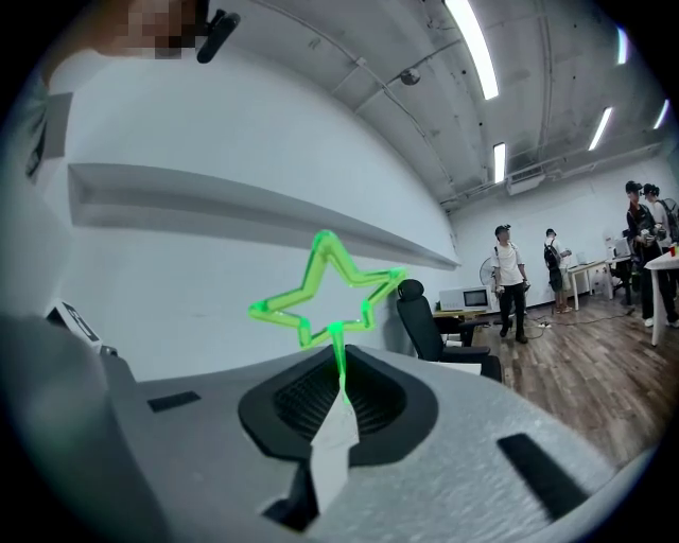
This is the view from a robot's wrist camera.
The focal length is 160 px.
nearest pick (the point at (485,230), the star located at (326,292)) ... The star located at (326,292)
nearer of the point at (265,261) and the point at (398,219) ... The point at (265,261)
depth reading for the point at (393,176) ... 1.573 meters
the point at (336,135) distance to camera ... 1.029 meters
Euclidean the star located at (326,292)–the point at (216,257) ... 0.524 meters
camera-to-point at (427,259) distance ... 2.118 meters
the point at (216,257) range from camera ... 0.514 meters
